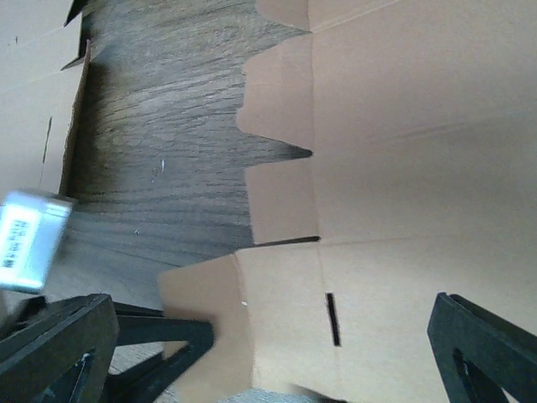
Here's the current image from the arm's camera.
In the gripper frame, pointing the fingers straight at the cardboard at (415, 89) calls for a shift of 82 millimeters right and 41 millimeters up.
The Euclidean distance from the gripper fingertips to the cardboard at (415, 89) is 161 millimeters.
